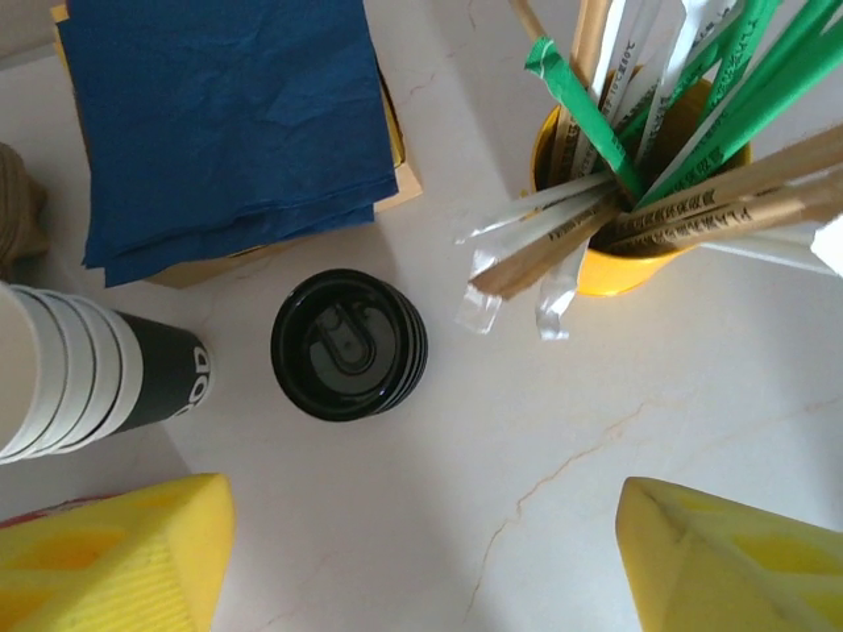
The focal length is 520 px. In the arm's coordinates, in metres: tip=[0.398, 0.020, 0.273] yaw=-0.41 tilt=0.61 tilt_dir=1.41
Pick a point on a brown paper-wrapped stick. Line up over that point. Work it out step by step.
Brown paper-wrapped stick: at (516, 273)
Where the gripper would land: (489, 414)
Error right in the picture ≈ 0.018 m
Error up in the picture ≈ 0.055 m
Picture right, in the arm's axes = (cos(yaw), sin(yaw)) = (cos(-0.41), sin(-0.41)) = (0.917, -0.399)
Picture up, in the arm's axes = (-sin(yaw), cos(yaw)) = (0.399, 0.917)
Move = error right * picture right + error up * picture up = 0.018 * (0.917, -0.399) + 0.055 * (0.399, 0.917) = (0.038, 0.043) m
Target = tip + move = (0.398, 0.020) + (0.038, 0.043) = (0.436, 0.063) m
Distance to move = sqrt(0.038^2 + 0.043^2) = 0.057 m
Already lined up (within 0.02 m)? 0.057 >= 0.02, so no
